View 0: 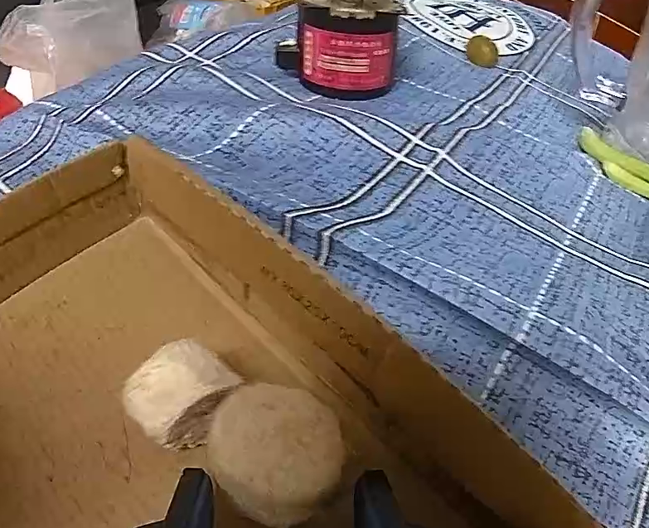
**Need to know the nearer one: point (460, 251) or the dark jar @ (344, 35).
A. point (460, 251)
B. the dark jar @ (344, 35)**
A

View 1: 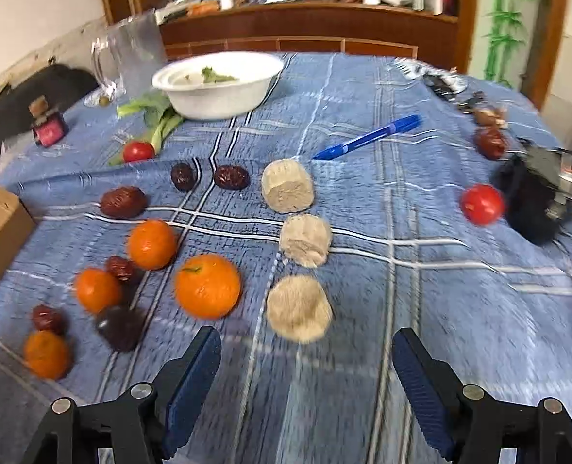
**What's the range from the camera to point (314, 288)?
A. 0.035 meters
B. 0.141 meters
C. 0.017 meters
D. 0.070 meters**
B

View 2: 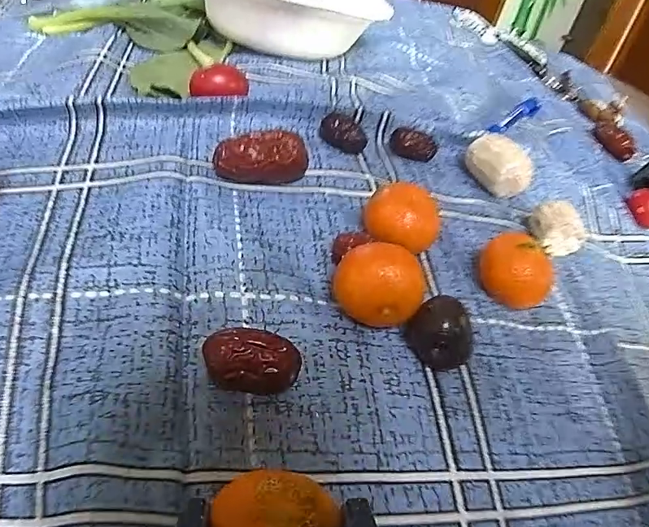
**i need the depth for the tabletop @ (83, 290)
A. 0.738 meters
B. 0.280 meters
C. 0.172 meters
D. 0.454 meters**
C

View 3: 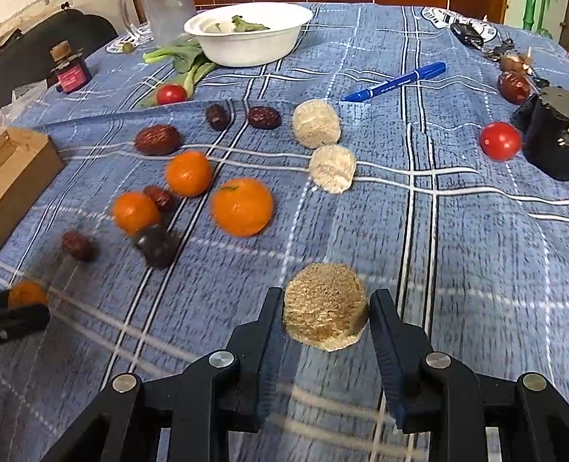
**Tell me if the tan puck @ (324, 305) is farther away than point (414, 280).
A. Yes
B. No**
B

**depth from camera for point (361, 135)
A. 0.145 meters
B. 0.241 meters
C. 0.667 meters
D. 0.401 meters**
B

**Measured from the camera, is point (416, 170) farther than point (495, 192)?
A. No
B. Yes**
B

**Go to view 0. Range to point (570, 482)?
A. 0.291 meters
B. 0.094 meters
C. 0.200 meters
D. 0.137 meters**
D

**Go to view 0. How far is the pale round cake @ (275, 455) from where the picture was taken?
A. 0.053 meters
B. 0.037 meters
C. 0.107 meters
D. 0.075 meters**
C

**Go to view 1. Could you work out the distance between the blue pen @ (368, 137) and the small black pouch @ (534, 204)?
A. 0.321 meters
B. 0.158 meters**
B

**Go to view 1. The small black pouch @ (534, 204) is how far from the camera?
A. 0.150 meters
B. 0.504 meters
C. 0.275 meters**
A

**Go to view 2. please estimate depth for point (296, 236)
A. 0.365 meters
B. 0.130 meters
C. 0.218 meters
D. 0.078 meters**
C

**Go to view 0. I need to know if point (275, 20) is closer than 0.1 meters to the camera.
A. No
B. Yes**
A

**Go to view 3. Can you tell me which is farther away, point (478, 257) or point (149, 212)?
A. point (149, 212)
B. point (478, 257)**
A

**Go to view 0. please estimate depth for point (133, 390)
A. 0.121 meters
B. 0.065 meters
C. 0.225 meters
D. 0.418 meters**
A

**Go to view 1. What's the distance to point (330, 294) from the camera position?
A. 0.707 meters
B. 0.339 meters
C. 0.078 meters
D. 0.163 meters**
D

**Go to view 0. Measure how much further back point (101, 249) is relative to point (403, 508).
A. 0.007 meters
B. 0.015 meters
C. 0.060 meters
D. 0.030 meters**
C

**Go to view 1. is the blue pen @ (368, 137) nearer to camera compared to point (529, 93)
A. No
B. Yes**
B

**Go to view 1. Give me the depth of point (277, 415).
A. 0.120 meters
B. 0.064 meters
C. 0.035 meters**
A

